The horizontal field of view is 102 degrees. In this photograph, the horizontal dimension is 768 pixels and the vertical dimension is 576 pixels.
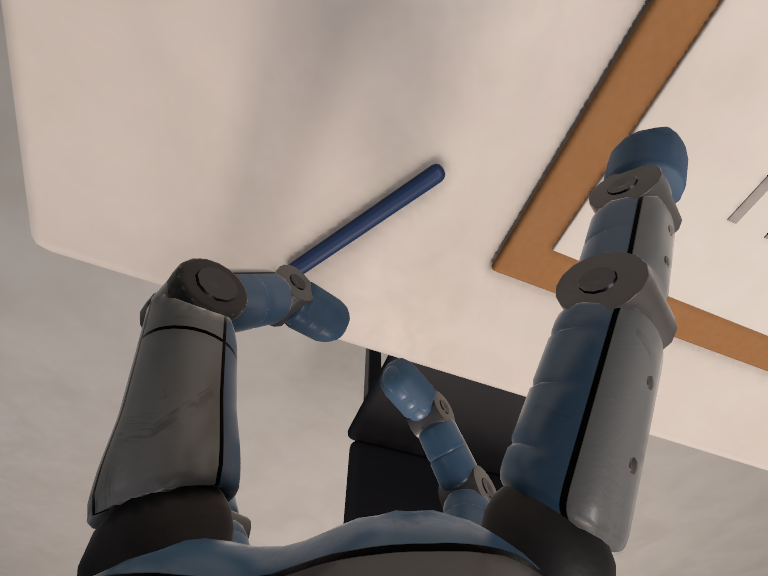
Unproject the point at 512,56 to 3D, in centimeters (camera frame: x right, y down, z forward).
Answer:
(7.1, -12.7, 17.3)

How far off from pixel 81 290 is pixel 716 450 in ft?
5.193

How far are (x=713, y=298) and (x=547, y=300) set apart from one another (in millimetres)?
121

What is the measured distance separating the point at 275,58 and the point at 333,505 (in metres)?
2.081

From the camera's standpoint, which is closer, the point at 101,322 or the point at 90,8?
the point at 90,8

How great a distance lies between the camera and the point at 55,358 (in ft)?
3.961

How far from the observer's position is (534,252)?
0.221 meters

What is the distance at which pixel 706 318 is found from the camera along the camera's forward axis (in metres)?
0.252

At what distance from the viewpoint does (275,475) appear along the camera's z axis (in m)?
1.603

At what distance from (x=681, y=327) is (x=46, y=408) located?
2055 mm

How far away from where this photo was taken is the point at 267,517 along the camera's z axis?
1797mm

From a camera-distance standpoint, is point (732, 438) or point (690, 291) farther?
point (732, 438)

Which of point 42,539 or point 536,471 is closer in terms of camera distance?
point 536,471

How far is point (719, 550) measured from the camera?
2.118 meters

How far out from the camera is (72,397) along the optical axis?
1309mm

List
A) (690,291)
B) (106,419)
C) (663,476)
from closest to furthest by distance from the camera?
1. (690,291)
2. (106,419)
3. (663,476)

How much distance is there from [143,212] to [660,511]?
2793 millimetres

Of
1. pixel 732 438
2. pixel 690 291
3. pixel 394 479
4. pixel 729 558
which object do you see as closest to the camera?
pixel 690 291

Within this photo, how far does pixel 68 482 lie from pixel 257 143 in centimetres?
233.7

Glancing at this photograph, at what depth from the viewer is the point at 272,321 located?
83mm

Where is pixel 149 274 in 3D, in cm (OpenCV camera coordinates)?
(-17.3, -1.0, 23.2)

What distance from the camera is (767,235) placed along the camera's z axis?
8.43 inches

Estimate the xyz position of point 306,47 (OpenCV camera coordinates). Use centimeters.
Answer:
(-4.2, -12.9, 16.9)
